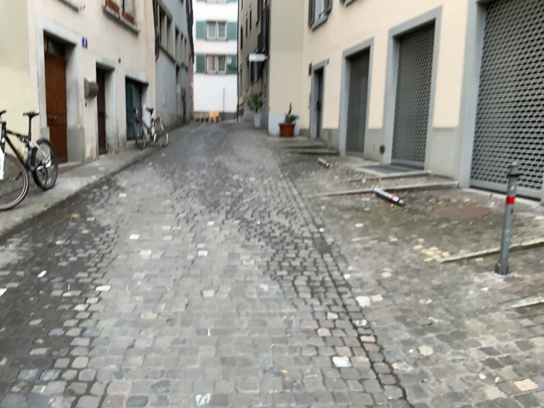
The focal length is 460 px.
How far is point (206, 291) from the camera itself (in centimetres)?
323

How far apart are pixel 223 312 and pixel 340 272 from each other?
114 cm

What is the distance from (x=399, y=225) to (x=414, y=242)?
56 cm

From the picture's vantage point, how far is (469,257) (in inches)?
149

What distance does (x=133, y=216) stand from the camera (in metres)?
4.99

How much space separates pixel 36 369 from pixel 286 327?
4.51 feet

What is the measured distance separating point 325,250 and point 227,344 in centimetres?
178

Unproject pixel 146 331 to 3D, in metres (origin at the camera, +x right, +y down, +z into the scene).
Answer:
(-0.71, 0.75, 2.67)

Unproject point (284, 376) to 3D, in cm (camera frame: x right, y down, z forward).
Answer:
(9, 87, 232)

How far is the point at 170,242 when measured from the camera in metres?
4.19

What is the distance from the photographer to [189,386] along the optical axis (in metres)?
2.20

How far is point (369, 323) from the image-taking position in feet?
9.43

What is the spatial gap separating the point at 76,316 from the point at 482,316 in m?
2.55

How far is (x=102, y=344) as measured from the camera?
99.1 inches

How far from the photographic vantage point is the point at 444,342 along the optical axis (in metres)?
2.65

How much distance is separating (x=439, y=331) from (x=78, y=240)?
317cm

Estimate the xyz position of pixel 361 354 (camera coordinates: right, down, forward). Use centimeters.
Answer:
(52, 84, 253)

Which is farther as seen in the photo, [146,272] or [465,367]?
[146,272]

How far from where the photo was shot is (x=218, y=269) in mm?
3613
